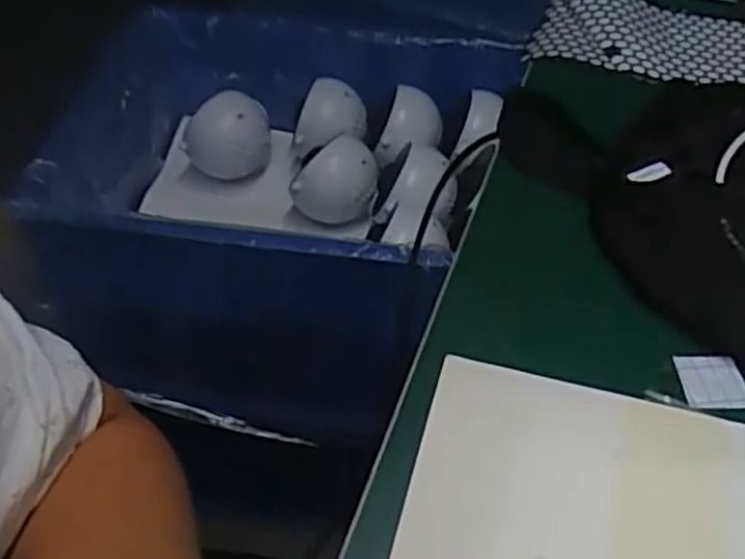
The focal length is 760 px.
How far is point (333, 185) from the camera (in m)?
0.879
